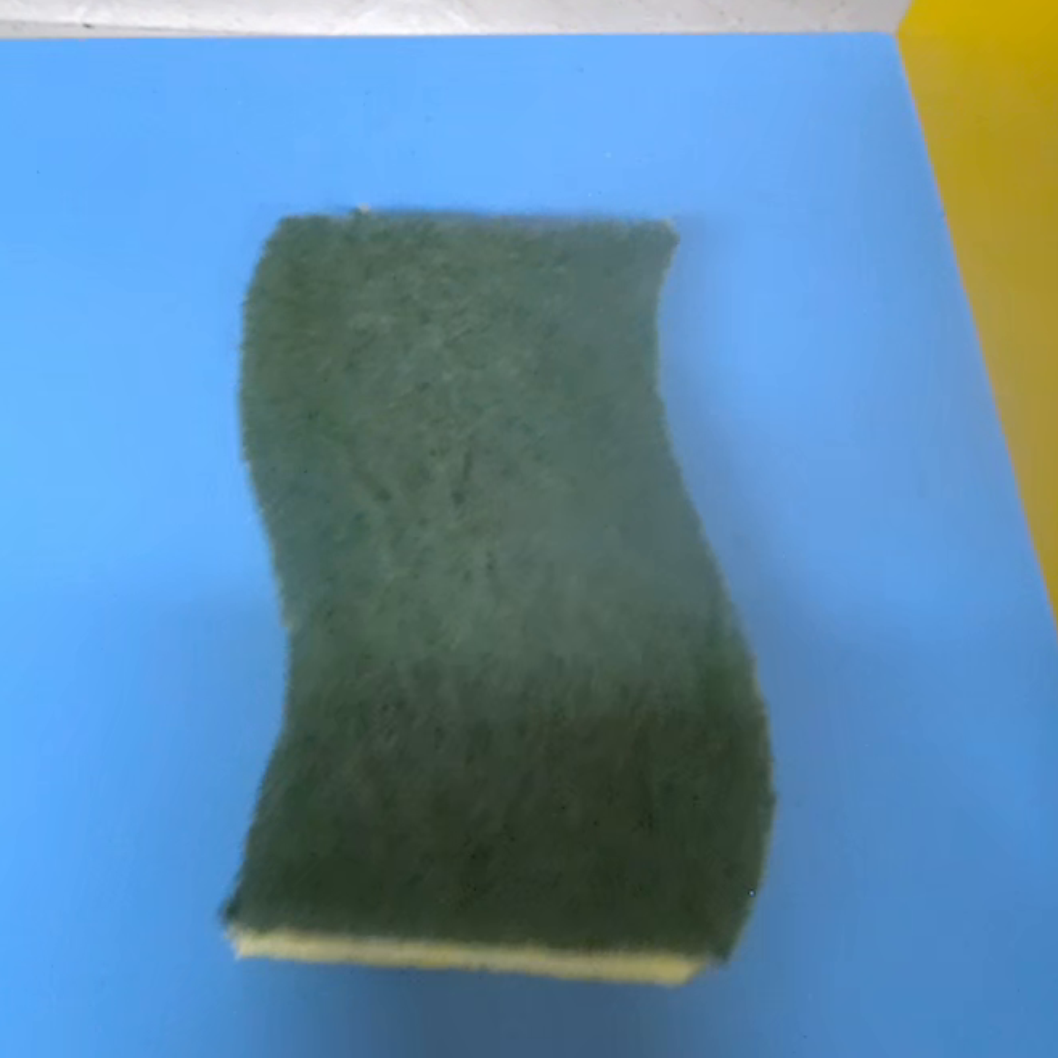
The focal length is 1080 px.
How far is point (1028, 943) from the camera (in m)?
0.155
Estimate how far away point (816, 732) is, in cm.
16.7
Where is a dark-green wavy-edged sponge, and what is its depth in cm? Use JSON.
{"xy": [518, 772], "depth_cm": 14.0}
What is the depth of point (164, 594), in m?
0.177
